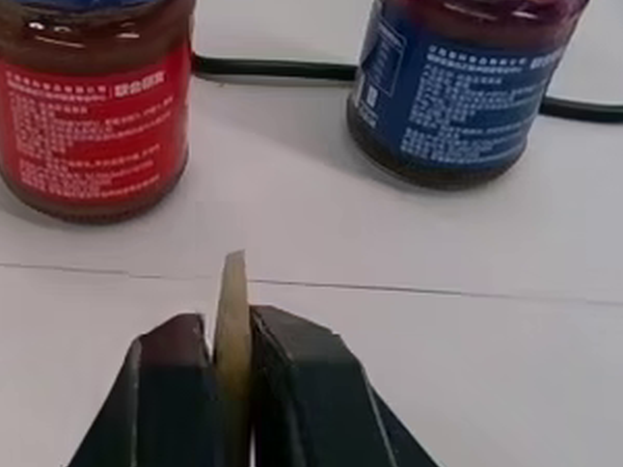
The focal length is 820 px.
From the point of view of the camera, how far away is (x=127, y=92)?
0.662 feet

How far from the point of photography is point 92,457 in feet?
0.224

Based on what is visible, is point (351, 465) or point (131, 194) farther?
point (131, 194)

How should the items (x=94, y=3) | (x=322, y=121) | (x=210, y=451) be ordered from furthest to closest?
(x=322, y=121) → (x=94, y=3) → (x=210, y=451)

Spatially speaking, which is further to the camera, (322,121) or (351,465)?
(322,121)

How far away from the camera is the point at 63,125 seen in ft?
0.667

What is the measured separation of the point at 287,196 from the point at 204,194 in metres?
0.025

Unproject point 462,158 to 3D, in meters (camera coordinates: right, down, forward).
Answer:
(0.043, -0.022, 0.255)

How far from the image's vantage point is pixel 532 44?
0.770ft

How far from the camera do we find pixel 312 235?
0.791ft

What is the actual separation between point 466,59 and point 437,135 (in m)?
0.026

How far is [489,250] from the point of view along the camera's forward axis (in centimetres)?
24.9

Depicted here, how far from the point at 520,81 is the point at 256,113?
0.273ft

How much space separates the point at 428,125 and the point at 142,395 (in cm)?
19.0

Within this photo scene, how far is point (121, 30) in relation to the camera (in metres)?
0.191

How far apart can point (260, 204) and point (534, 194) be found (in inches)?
3.42

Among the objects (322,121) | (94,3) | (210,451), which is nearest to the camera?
(210,451)

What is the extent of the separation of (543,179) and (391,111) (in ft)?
0.190

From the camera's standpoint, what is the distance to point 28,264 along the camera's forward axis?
0.214 metres

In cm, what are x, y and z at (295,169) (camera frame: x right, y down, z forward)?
(-0.6, -2.0, 26.1)

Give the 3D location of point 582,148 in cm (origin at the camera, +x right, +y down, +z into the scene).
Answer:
(8.8, -2.7, 28.9)

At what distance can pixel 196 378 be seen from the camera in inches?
2.87
